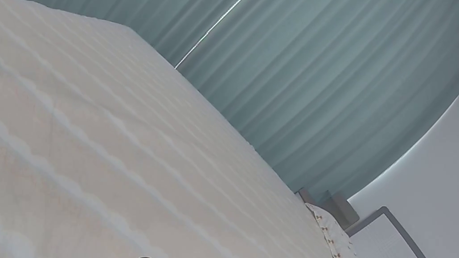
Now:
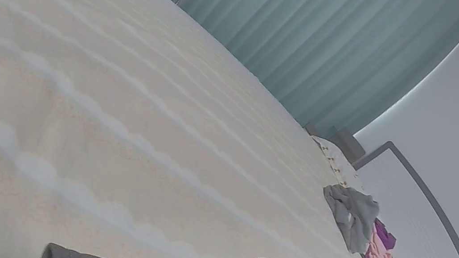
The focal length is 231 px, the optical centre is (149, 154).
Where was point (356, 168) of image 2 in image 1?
[350, 235]
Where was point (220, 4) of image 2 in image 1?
[220, 69]
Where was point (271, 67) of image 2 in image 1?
[268, 133]
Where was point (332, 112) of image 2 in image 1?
[327, 176]
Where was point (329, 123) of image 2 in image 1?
[323, 188]
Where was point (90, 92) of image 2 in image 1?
[54, 253]
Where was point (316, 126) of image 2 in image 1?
[310, 191]
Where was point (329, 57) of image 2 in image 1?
[326, 123]
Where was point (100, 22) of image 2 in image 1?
[84, 120]
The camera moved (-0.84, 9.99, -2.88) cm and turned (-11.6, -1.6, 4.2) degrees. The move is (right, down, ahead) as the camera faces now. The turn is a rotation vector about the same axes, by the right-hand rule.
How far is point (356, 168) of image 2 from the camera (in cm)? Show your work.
Match in image 1: (350, 235)
Lens distortion: too large to triangulate
Depth: about 132.8 cm
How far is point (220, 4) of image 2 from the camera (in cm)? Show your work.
Match in image 1: (220, 69)
Lens distortion: too large to triangulate
Depth: about 127.7 cm
